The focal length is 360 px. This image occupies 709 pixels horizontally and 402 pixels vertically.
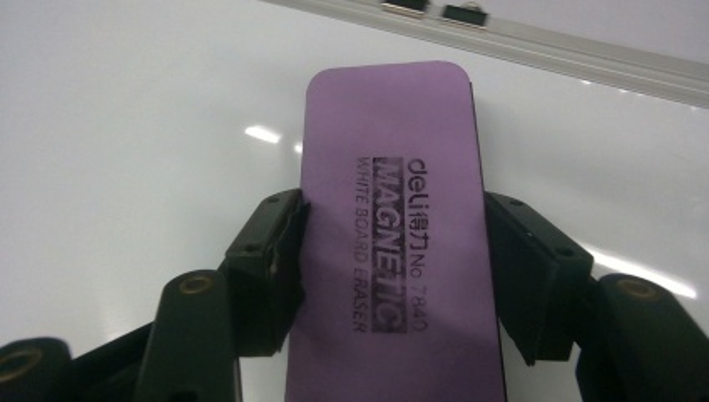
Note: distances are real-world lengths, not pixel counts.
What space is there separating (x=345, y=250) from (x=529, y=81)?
10.4 centimetres

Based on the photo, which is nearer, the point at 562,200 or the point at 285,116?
the point at 562,200

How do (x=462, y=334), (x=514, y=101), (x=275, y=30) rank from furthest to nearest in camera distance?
(x=275, y=30) → (x=514, y=101) → (x=462, y=334)

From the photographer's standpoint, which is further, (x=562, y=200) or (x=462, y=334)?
(x=562, y=200)

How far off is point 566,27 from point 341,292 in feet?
0.498

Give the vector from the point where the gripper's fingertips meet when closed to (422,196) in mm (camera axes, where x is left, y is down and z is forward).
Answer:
(-7, -7, -27)

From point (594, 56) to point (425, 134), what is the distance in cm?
9.5

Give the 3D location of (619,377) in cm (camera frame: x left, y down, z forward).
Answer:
(-3.8, 2.5, 5.2)

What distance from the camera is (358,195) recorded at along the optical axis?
0.288ft

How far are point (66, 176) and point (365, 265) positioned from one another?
139 millimetres

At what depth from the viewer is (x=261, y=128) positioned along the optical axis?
144 mm

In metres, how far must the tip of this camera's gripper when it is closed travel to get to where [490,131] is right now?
0.056

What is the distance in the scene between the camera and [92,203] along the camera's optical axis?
14.2 cm

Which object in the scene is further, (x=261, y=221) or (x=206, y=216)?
(x=206, y=216)

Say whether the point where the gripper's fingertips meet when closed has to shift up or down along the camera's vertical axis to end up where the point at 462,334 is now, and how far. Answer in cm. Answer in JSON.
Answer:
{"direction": "down", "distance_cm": 2.1}

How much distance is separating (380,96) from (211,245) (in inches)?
3.16

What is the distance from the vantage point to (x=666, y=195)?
0.119 metres

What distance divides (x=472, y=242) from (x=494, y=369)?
2.6cm

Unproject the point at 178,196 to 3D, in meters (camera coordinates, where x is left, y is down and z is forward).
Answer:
(0.067, -0.001, 0.138)

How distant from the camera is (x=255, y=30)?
160 millimetres

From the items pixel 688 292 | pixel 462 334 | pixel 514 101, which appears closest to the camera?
pixel 462 334

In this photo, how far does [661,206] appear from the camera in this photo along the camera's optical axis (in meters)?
0.118

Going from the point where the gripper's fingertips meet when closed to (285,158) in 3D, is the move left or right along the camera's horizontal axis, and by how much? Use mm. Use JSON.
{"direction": "left", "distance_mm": 35}

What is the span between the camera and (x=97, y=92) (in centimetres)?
16.0

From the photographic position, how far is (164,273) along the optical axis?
129 mm

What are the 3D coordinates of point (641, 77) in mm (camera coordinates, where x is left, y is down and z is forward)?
(-105, -45, 132)

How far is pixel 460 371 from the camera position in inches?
2.92
